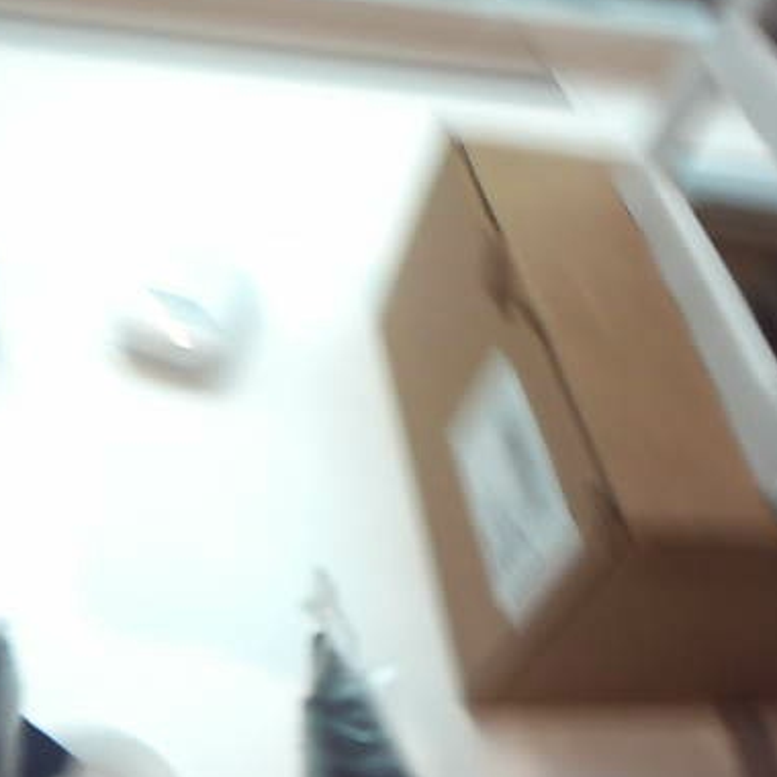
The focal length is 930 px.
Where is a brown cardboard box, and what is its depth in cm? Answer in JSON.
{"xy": [641, 573], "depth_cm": 20.7}
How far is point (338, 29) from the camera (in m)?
0.595
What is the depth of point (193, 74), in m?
0.512
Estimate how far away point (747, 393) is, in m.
0.219
